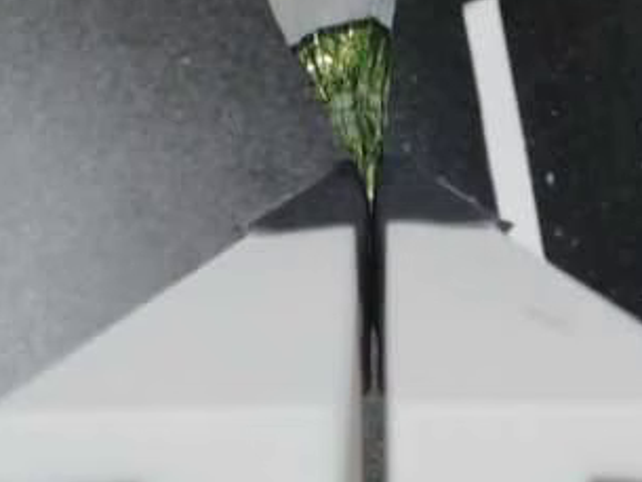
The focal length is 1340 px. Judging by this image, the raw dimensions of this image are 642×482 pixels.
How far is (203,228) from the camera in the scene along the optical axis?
0.410 metres

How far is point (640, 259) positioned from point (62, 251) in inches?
6.91

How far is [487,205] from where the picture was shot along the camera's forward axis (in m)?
0.395

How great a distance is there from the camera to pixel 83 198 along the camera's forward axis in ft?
1.380

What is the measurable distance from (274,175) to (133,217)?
0.151 feet

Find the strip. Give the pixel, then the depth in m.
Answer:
(502, 121), 0.399 m

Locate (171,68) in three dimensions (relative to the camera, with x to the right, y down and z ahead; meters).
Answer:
(-0.047, -0.055, 0.424)

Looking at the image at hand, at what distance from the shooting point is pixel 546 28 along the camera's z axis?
15.83 inches

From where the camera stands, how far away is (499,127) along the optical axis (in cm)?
39.9

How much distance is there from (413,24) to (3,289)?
0.151m

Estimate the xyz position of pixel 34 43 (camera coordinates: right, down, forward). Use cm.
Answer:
(-9.2, -6.4, 43.6)

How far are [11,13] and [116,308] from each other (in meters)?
0.106

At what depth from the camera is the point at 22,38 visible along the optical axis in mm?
437

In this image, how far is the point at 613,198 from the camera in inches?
15.25

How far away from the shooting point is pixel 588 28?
15.73 inches
